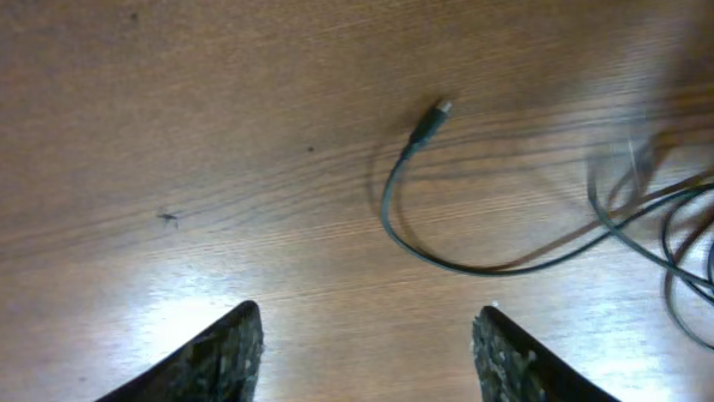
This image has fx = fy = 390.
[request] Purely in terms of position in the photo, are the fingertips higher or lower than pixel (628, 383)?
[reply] Higher.
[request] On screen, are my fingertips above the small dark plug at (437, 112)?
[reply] No.
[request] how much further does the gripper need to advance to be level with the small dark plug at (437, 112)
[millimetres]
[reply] 155 mm.
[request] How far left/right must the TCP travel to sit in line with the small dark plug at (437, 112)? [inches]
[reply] Right: 1.4 in.
